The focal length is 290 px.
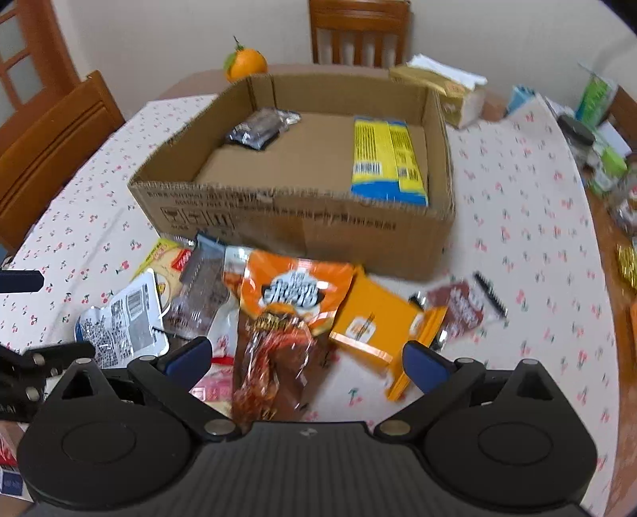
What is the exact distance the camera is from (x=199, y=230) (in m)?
0.238

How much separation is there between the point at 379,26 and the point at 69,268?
1187 millimetres

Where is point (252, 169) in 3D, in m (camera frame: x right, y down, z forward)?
(-0.058, -0.109, 0.297)

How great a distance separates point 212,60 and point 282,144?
4.148 feet

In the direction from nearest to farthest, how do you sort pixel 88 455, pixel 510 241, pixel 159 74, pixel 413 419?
pixel 88 455, pixel 413 419, pixel 510 241, pixel 159 74

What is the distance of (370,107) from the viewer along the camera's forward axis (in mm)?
341

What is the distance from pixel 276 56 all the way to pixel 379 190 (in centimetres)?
122.6

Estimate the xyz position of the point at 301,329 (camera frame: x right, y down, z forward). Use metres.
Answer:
(-0.004, 0.035, 0.182)

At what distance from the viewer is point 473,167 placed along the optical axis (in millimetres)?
307

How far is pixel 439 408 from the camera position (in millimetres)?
62

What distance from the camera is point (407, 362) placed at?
125 mm

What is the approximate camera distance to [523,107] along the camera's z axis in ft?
1.009

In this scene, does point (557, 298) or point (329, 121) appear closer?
point (557, 298)

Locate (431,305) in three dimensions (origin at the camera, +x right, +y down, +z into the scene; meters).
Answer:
(0.095, 0.025, 0.215)

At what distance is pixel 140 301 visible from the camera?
21.0 centimetres

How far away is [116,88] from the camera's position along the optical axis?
131.0 centimetres

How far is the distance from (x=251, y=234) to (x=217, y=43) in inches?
53.91

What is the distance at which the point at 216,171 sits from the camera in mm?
299

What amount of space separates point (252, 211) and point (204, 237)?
58mm

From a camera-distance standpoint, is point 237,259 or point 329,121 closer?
point 237,259

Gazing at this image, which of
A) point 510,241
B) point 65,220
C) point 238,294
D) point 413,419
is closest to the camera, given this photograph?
point 413,419

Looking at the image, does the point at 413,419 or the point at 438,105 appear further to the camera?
the point at 438,105

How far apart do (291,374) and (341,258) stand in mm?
95
